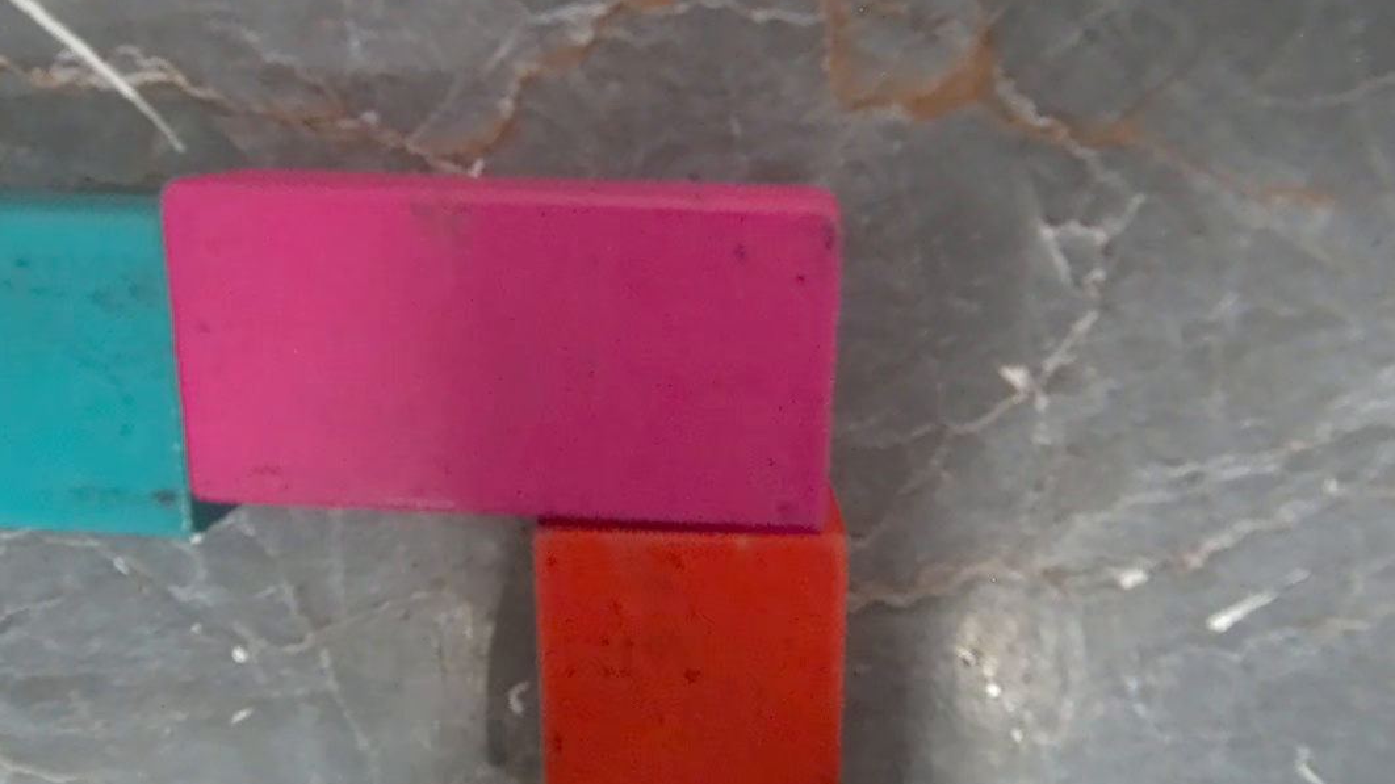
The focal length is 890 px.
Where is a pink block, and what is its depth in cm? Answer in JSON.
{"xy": [444, 344], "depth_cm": 8.0}
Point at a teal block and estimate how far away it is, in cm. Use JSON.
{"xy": [15, 289], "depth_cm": 8.1}
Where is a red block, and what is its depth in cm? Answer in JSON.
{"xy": [688, 629], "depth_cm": 8.4}
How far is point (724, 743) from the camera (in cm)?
8.6
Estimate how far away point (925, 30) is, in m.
0.087
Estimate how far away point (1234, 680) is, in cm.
9.9
